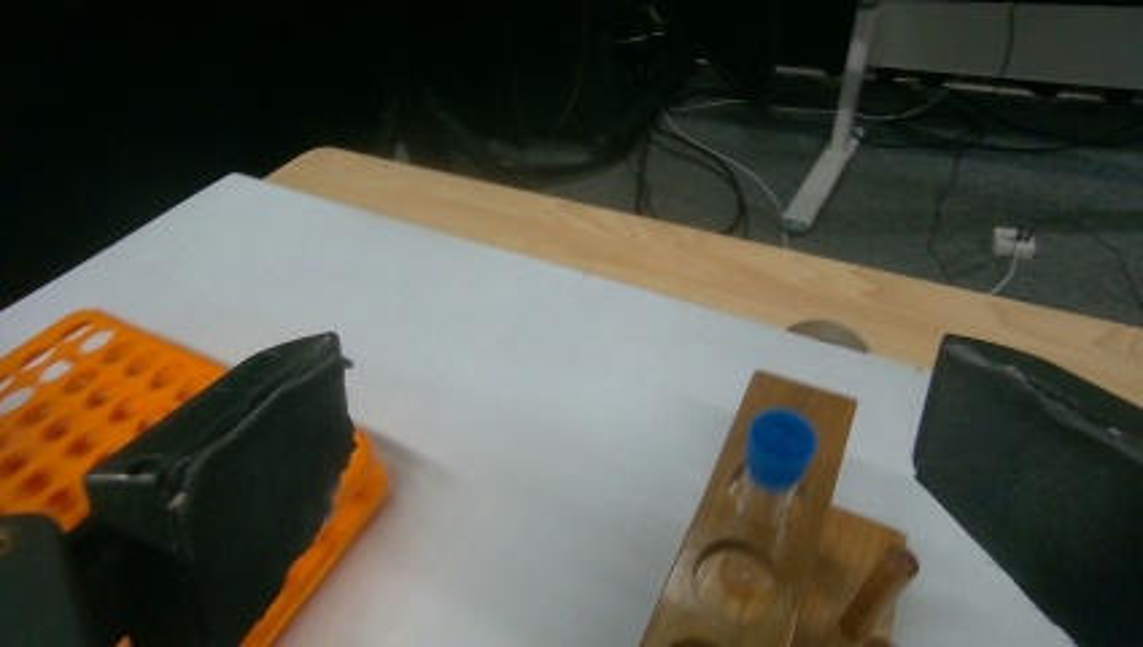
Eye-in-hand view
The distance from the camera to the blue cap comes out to 0.144 m.
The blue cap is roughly 0.016 m across.
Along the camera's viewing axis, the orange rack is 0.308 m out.
